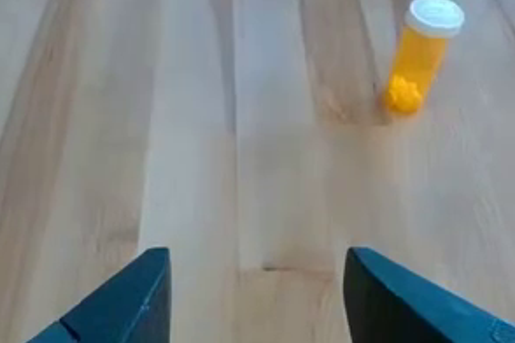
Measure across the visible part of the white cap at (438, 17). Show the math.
Real size ≈ 2.7 cm
Opposite edges: (405, 17), (463, 17)
Size in the image = 463 - 405 = 58 px
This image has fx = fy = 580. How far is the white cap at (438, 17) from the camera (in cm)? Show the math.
Distance from the camera = focal length × real size / size in the image = 580 × 2.7 / 58 = 27.0 cm
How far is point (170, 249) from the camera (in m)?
0.258
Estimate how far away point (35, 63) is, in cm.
33.5
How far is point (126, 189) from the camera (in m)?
0.279
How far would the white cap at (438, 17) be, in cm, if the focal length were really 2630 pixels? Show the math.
Distance from the camera = focal length × real size / size in the image = 2630 × 2.7 / 58 = 122.4 cm
